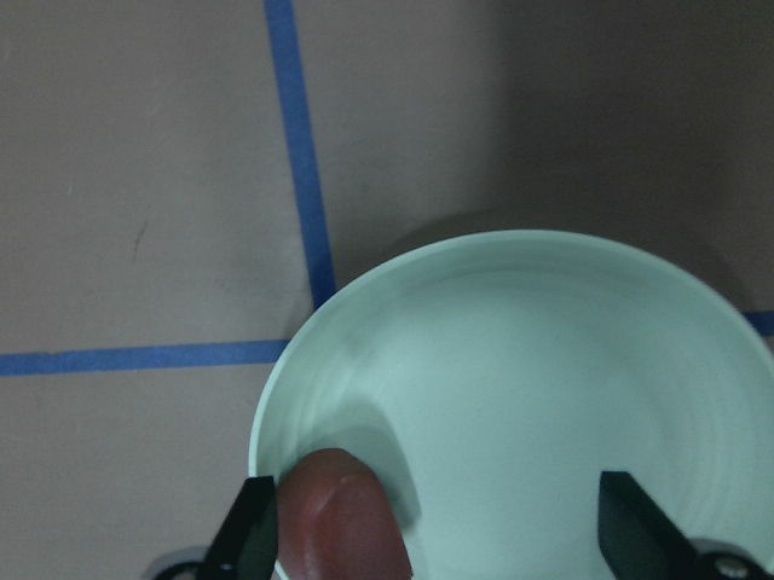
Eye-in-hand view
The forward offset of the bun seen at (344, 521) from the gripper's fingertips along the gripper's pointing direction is 2 centimeters.
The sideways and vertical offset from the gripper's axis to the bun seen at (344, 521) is 3 centimeters left and 2 centimeters down.
